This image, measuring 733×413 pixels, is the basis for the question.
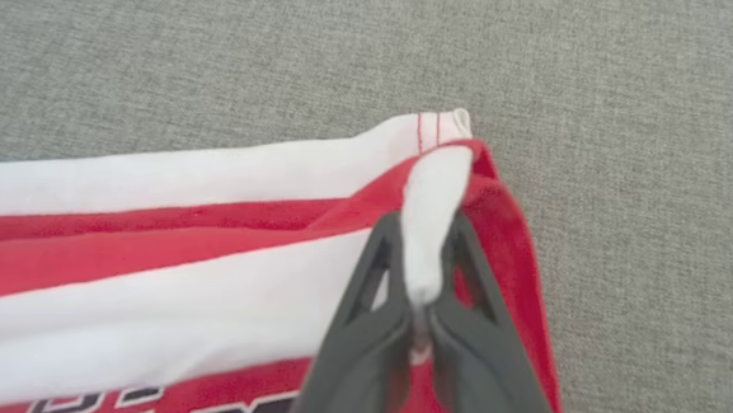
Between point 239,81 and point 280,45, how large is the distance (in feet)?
0.059

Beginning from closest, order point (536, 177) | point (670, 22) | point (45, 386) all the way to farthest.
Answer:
point (45, 386)
point (536, 177)
point (670, 22)

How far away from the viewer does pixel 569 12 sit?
198 millimetres

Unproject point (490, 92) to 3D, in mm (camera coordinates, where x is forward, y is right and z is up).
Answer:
(183, 38, 35)

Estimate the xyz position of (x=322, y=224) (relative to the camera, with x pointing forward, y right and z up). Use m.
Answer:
(0.156, -0.011, -0.004)

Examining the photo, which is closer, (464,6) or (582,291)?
(582,291)

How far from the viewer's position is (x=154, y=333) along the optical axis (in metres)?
0.141

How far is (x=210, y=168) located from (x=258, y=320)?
0.171 ft

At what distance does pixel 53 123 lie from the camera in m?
0.185

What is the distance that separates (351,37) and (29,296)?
0.113 metres

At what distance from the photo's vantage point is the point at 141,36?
19.8 centimetres

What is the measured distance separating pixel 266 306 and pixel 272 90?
2.88 inches

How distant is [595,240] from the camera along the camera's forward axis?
16.0cm

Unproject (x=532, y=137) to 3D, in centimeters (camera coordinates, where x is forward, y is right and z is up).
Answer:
(17.5, 4.8, 2.0)

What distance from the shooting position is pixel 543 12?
7.80 inches

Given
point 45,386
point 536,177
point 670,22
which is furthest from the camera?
point 670,22

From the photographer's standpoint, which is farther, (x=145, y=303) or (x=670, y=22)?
(x=670, y=22)

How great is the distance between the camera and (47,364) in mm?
140

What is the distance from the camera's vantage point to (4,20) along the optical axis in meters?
0.203

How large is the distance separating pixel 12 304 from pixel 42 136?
0.056 meters

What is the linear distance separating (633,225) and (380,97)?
82 millimetres

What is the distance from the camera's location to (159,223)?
0.542 feet

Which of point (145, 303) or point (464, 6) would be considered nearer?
point (145, 303)
